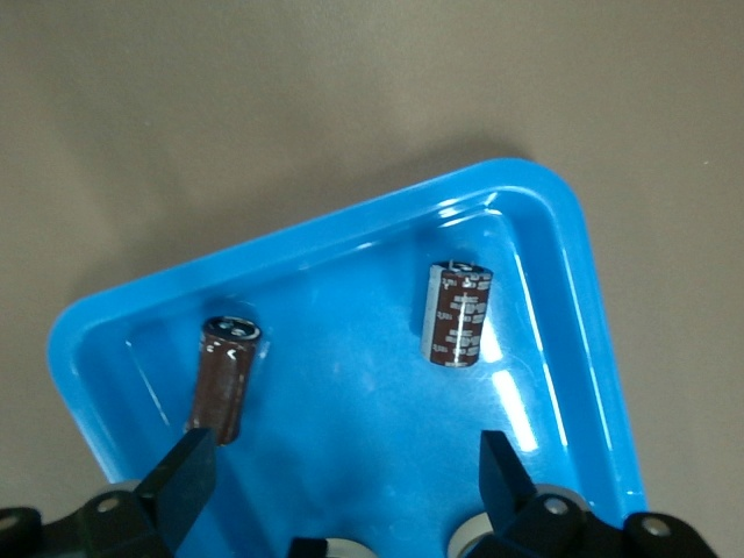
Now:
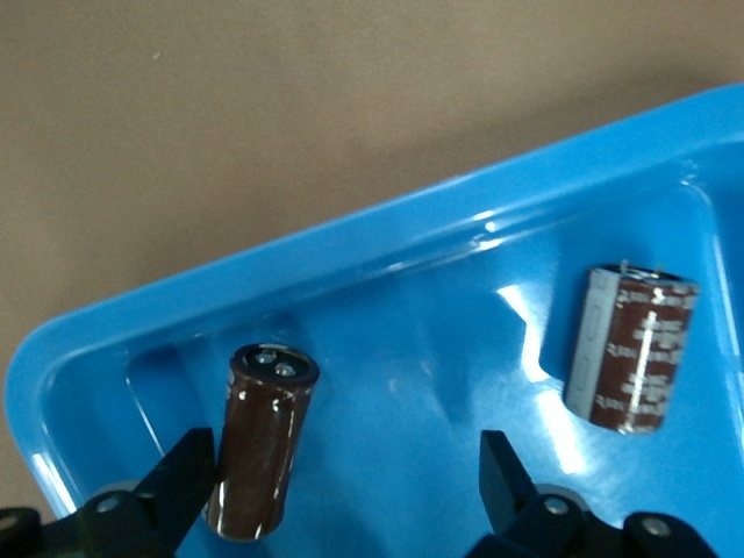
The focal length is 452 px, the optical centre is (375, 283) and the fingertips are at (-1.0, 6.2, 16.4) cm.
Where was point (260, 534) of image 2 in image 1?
[224, 444]
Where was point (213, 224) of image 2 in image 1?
[187, 235]
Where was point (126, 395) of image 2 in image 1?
[126, 352]
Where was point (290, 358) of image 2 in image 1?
[242, 325]
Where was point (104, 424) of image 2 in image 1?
[112, 372]
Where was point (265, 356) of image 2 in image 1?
[225, 324]
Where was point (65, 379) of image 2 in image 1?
[87, 340]
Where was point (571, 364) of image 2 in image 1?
[422, 325]
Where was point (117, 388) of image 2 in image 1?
[120, 347]
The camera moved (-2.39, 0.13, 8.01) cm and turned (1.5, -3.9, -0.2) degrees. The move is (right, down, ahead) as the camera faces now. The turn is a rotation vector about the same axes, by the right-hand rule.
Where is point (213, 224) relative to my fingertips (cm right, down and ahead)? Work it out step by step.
In image 1: (187, 235)
Lens distortion: small
With the camera's turn undone = (187, 235) rotated by (-1.5, 3.9, 0.2) degrees = (223, 247)
Shift in y = 247 - 224 = 23 px
Pixels from centre = 247 - 283 = -36 px
Depth = (focal length · move down - pixels from centre · move ahead) / shift = (452 · 0.13 - (-36) · 8.01) / 23 = (58.76 - (-288.36)) / 23 = 347.12 / 23 = 15.1 cm
Right of the camera = (x - centre x) · depth / focal length = (213 - 375) · 15.1 / 452 = -5.4 cm
Down from the camera = (y - centre y) · depth / focal length = (224 - 283) · 15.1 / 452 = -2.0 cm
Offset = (right, down, depth) - fingertips = (-5.4, -2.0, 15.1) - (-1.0, 6.2, 16.4) = (-4.4, -8.2, -1.3) cm
Between the fingers? no
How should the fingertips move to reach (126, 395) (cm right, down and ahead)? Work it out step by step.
In image 1: (126, 352)
Lens distortion: small
With the camera's turn undone = (126, 352) rotated by (-1.5, 3.9, 0.2) degrees = (164, 361)
Shift in x = 164 - 126 = 38 px
Pixels from centre = 164 - 375 = -211 px
Depth = (focal length · move right - pixels from centre · move ahead) / shift = (452 · (-2.39) - (-211) · 8.01) / 38 = (-1080.28 - (-1690.11)) / 38 = 609.83 / 38 = 16.0 cm
Right of the camera = (x - centre x) · depth / focal length = (126 - 375) · 16.0 / 452 = -8.8 cm
Down from the camera = (y - centre y) · depth / focal length = (395 - 283) · 16.0 / 452 = 4.0 cm
Offset = (right, down, depth) - fingertips = (-8.8, 4.0, 16.0) - (-1.0, 6.2, 16.4) = (-7.8, -2.2, -0.4) cm
Between the fingers? no
